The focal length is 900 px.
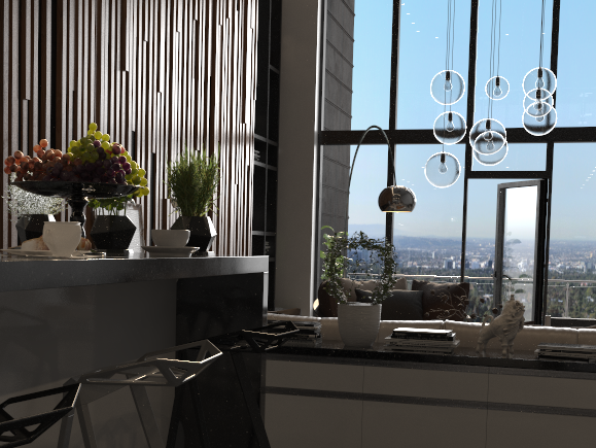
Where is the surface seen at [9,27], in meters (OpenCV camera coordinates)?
(-1.54, -1.04, 4.86)

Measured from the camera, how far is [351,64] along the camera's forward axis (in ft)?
34.8

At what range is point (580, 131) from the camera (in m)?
9.85

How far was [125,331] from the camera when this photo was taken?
8.35 ft

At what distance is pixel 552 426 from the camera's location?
4.02 meters

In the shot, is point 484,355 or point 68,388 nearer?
point 68,388

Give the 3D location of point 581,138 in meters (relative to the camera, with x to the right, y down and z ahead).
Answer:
(3.01, -0.89, 9.85)

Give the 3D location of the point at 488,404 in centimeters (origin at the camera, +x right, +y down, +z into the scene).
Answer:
(87, 82, 410)

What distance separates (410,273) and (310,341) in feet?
19.9

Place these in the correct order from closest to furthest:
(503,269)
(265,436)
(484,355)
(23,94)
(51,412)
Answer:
(51,412), (265,436), (484,355), (23,94), (503,269)

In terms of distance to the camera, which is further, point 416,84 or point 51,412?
point 416,84

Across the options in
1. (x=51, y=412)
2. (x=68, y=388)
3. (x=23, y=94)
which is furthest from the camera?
(x=23, y=94)

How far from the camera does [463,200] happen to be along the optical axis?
10138 millimetres

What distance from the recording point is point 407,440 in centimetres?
418

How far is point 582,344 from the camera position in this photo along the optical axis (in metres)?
4.40

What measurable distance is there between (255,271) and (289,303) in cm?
771

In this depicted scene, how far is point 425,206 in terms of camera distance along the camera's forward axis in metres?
10.3

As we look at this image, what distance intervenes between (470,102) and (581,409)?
6551 mm

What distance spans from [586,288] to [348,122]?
3.24 metres

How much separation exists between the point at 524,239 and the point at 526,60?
6.42 feet

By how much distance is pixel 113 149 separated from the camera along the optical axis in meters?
2.46

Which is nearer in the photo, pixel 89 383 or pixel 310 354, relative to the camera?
pixel 89 383

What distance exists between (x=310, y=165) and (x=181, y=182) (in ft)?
25.4
